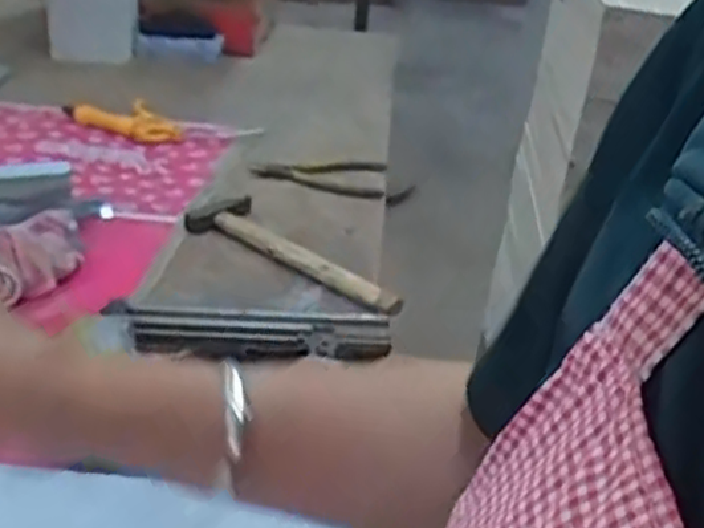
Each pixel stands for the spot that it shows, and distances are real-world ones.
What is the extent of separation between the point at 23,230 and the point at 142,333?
211mm

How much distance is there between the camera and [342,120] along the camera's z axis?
1.179m

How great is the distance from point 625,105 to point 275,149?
820mm

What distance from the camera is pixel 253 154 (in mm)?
1080

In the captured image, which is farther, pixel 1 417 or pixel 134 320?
pixel 134 320

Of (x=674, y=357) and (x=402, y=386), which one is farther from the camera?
(x=402, y=386)

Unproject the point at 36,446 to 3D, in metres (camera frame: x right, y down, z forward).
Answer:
(-0.126, 0.073, 0.373)

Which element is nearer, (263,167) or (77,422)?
(77,422)

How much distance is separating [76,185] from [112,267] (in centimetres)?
14.3

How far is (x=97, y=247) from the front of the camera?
0.842m

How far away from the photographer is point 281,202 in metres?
0.963

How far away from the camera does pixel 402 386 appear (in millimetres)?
439

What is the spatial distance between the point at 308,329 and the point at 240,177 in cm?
36.4

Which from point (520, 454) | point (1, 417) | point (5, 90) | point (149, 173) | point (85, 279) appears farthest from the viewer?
point (5, 90)

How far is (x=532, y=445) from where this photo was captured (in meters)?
0.241

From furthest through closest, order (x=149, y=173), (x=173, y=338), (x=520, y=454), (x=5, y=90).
1. (x=5, y=90)
2. (x=149, y=173)
3. (x=173, y=338)
4. (x=520, y=454)

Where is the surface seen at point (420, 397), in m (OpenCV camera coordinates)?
(0.032, 0.063, 0.436)

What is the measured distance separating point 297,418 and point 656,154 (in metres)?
0.221

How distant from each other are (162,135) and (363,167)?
24.5 cm

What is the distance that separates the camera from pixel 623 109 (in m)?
0.302

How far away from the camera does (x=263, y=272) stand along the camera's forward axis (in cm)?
81.0

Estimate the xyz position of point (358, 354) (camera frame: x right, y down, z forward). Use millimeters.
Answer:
(5, 65, 666)

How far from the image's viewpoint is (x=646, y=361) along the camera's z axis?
0.706 ft
